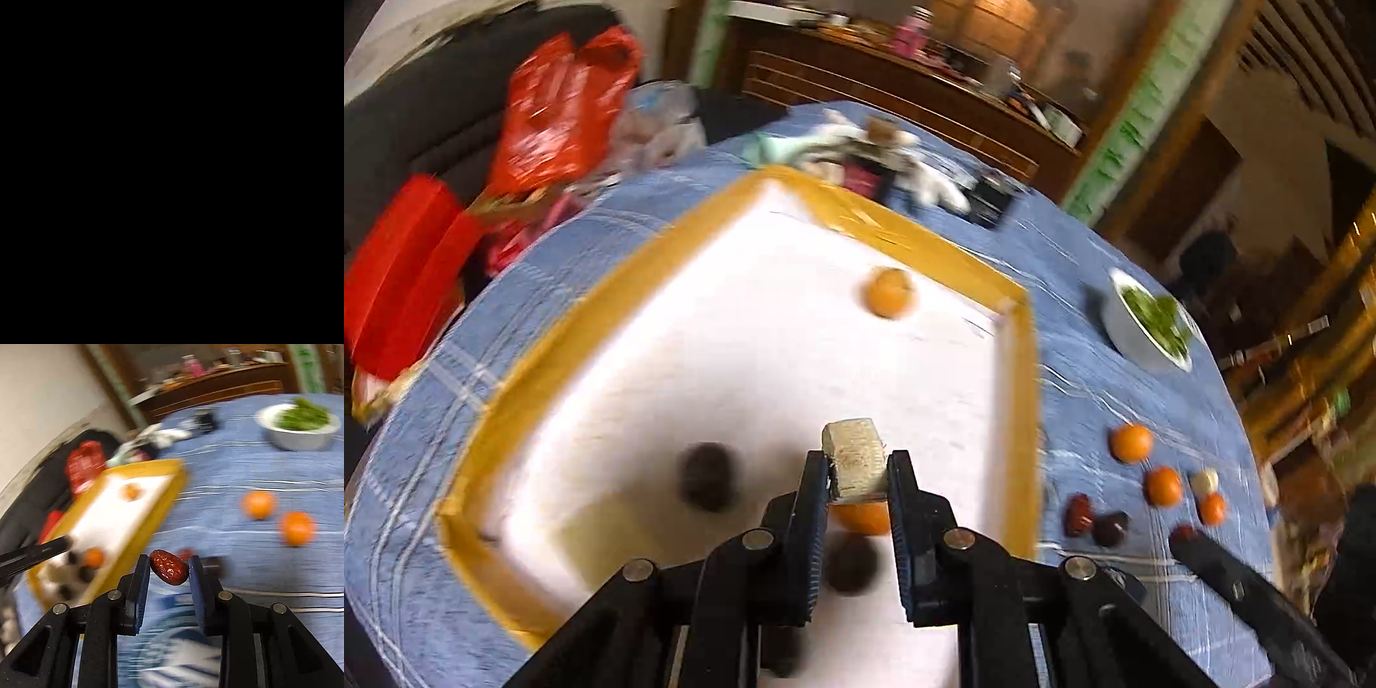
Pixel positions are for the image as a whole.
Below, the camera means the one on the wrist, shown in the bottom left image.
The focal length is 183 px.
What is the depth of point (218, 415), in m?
0.480
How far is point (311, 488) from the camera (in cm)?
18.4
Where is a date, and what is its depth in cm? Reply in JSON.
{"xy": [169, 567], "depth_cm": 11.3}
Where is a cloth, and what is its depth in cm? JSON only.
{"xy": [289, 590], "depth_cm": 12.8}
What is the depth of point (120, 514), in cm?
33.7
